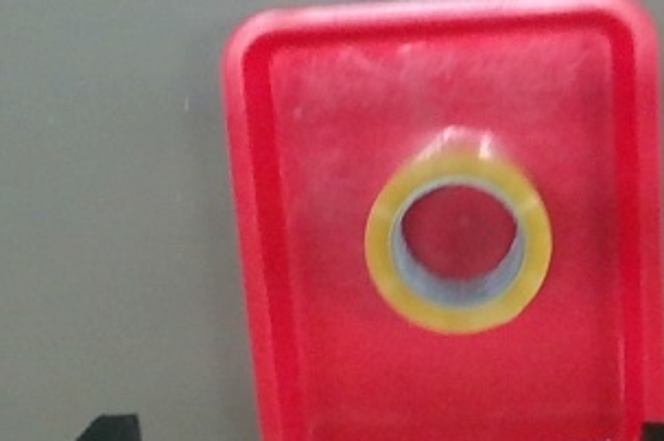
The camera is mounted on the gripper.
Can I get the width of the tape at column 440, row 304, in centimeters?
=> 11.2 cm
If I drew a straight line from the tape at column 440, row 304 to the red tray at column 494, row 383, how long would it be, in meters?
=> 0.095 m
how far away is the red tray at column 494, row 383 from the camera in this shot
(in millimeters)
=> 576 mm
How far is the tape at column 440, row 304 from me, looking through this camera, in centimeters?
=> 51.7 cm
